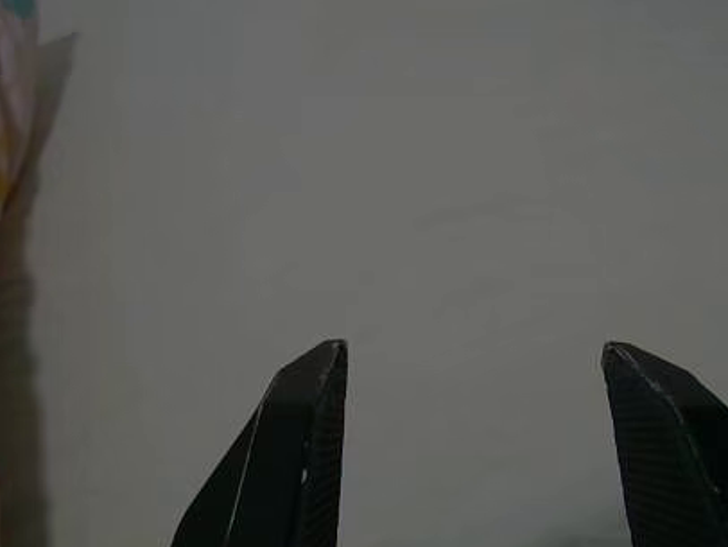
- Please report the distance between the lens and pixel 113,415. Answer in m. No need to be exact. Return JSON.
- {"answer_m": 0.32}
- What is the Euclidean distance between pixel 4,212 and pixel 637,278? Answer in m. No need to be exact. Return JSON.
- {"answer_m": 0.39}
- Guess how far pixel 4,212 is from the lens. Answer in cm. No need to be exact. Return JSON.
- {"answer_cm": 48}
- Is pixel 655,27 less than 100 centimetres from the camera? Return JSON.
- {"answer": true}
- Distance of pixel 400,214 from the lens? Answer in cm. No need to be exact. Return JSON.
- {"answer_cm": 37}
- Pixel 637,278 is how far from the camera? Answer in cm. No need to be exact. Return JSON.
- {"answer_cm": 31}
